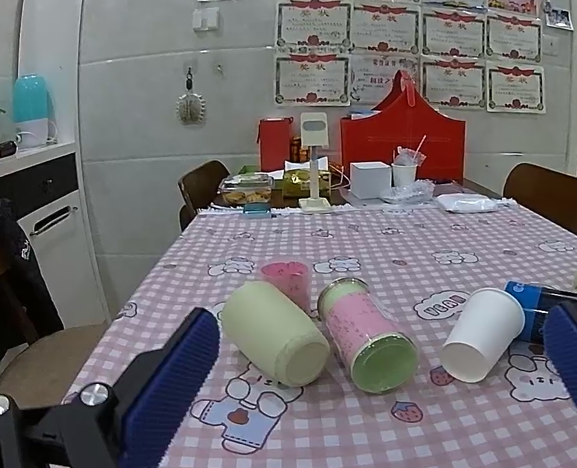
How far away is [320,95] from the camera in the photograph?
4.556 ft

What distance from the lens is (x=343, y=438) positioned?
30.7 cm

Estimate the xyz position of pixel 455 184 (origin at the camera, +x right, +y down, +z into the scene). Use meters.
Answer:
(0.524, -0.154, 1.172)

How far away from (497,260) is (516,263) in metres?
0.034

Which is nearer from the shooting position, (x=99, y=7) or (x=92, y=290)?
(x=99, y=7)

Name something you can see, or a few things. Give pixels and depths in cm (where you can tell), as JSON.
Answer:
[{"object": "white paper cup", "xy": [484, 332], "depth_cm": 34.4}, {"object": "dark blue can-shaped cup", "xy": [555, 309]}, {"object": "cream cup", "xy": [273, 342], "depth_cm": 35.9}, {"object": "pink checked tablecloth", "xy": [377, 462], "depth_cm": 27.6}, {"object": "pink translucent cup", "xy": [286, 280], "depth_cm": 47.3}, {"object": "red bag", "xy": [403, 141]}]

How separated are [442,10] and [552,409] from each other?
4.750 ft

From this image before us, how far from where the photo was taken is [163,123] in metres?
1.441

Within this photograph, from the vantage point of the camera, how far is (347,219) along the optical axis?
0.893m

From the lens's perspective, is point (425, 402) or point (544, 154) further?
point (544, 154)

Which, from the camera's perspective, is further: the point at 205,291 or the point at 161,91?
the point at 161,91

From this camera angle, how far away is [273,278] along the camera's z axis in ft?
1.563

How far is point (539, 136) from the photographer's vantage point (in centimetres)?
139.4

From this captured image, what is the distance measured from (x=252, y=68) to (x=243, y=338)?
3.950 feet

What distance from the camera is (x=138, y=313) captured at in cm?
51.7

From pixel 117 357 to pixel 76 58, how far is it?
1419mm

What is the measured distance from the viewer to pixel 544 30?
1.242 meters

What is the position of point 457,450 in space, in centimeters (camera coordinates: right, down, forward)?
(12.6, 18.3, 27.1)
